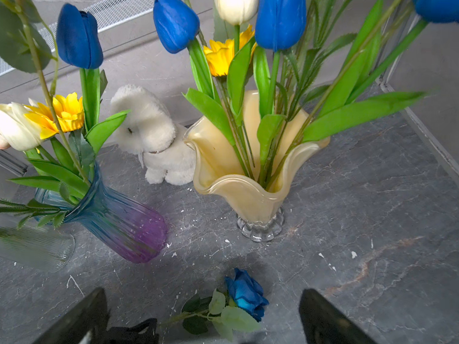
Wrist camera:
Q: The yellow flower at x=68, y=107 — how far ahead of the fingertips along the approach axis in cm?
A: About 18 cm.
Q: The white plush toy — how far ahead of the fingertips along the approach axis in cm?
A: About 28 cm.
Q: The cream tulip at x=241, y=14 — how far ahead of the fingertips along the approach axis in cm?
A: About 11 cm.
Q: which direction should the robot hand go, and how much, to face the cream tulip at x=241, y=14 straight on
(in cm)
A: Right: 2 cm, up: 12 cm.
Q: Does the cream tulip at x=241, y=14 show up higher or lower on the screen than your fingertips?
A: Higher.
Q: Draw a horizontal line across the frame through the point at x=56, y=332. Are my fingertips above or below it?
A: Above.
